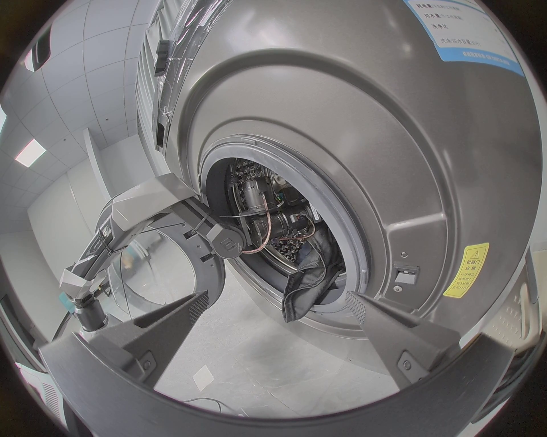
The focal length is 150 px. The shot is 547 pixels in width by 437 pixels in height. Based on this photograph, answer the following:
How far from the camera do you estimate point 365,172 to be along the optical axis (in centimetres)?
8.1

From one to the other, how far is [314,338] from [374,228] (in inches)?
16.37

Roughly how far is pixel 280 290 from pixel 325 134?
0.32m

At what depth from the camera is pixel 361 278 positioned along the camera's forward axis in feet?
0.41

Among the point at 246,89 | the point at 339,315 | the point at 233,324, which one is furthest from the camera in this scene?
the point at 233,324

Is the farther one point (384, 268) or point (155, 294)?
point (155, 294)

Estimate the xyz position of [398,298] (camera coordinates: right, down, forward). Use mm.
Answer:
(120, 79, 106)

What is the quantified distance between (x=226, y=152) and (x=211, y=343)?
79.5 cm

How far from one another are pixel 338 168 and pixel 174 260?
1.379 ft

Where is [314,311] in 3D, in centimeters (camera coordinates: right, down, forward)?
(7.3, 17.1, 23.7)

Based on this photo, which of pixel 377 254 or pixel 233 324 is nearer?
pixel 377 254

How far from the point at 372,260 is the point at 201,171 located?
0.26 metres

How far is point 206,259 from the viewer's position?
1.200ft

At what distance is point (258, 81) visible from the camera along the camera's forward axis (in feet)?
0.28

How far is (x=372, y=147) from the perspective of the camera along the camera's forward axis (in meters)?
0.07

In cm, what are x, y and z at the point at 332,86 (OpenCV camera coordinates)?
(3.1, -7.1, 6.1)

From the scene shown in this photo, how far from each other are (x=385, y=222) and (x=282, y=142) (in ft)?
0.32

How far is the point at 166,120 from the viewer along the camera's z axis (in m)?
0.20

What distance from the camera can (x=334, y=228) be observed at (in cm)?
11.5

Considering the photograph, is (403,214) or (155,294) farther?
(155,294)

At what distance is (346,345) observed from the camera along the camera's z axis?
0.782ft

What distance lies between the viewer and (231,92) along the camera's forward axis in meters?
0.10

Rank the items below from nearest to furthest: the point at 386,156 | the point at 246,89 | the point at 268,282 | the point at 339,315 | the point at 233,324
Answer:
the point at 386,156
the point at 246,89
the point at 339,315
the point at 268,282
the point at 233,324
